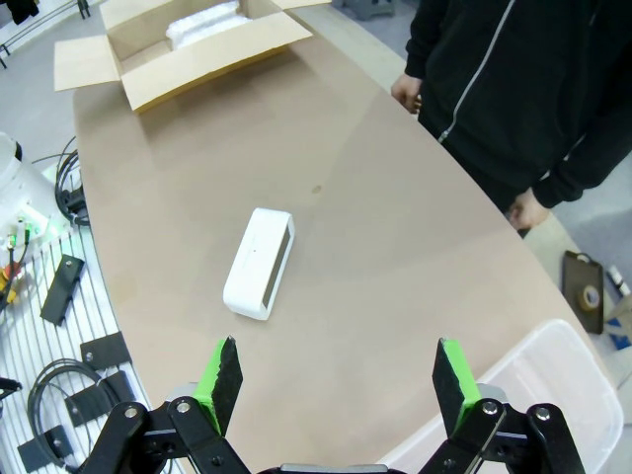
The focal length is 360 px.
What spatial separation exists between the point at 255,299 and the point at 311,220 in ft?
0.561

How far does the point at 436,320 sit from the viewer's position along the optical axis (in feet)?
1.521

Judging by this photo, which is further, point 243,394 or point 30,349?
point 30,349

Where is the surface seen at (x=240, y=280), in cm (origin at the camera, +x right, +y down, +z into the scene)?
(-8.9, 4.2, 41.2)

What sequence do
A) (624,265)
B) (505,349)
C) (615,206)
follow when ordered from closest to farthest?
1. (505,349)
2. (624,265)
3. (615,206)

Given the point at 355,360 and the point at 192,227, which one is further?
the point at 192,227

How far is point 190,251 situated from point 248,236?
0.125 metres

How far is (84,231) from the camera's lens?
0.681 meters

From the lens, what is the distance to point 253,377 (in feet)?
1.416

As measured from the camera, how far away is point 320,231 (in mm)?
521

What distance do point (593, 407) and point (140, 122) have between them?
898 mm

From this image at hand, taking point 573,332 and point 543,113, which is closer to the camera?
point 573,332

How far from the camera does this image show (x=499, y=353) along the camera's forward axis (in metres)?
0.441

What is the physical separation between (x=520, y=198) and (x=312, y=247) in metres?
0.450

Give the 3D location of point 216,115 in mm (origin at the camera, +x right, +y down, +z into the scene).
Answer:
(-187, -244, 627)

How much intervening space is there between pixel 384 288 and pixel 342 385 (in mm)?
143

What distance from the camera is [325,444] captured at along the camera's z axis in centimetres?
39.6

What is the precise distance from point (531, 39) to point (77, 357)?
3.131ft

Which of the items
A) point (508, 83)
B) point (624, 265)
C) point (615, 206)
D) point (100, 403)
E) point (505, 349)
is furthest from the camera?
point (615, 206)

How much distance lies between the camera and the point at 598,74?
1.195ft

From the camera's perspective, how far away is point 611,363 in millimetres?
1262

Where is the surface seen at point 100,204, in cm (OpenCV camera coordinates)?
(-37.5, -6.9, 54.3)

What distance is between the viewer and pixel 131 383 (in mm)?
547
